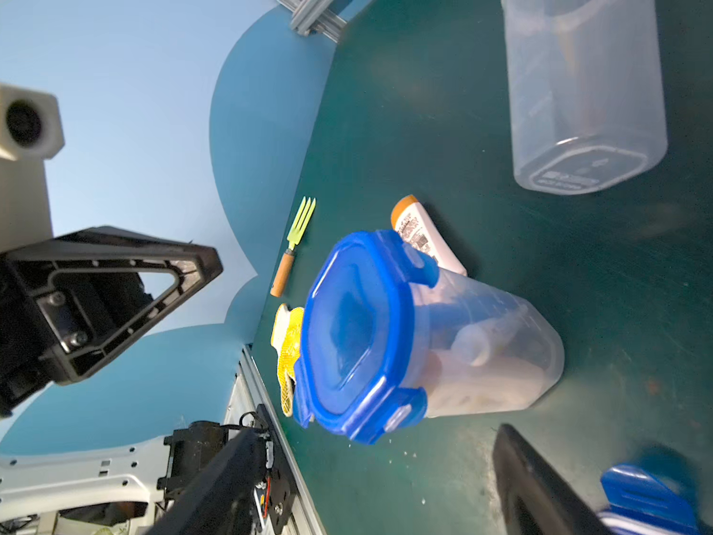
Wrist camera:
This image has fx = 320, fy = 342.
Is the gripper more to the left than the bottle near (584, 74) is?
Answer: Yes
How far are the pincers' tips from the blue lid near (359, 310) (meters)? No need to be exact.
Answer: Roughly 0.06 m
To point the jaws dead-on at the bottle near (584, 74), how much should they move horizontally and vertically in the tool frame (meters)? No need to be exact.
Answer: 0.11 m right; 0.10 m up
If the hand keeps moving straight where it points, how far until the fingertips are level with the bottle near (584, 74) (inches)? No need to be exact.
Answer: Roughly 5 in
